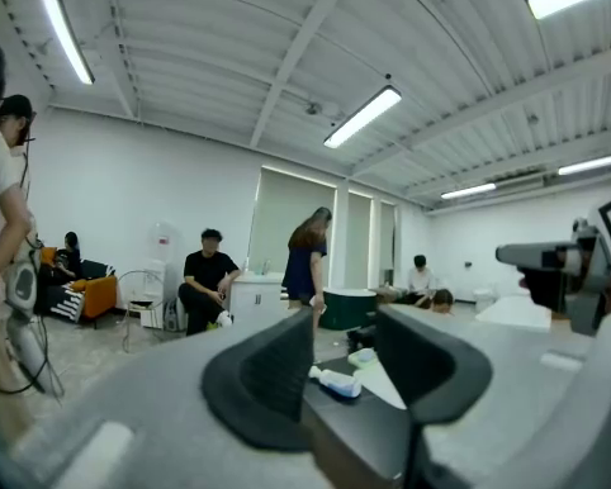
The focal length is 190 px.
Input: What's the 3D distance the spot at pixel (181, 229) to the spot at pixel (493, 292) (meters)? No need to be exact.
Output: Approx. 6.3 metres.
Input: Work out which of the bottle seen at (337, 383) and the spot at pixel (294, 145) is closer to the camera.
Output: The bottle seen at (337, 383).
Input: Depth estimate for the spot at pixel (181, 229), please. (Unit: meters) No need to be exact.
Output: Approx. 2.6 metres.
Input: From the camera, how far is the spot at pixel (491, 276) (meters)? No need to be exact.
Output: Approx. 3.3 metres.
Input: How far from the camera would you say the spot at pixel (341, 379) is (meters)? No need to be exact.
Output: Approx. 0.5 metres.
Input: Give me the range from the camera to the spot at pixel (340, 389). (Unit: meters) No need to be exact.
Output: Approx. 0.5 metres.
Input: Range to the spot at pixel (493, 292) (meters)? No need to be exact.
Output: Approx. 3.2 metres.
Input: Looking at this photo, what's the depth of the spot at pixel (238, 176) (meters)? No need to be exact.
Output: Approx. 2.9 metres.
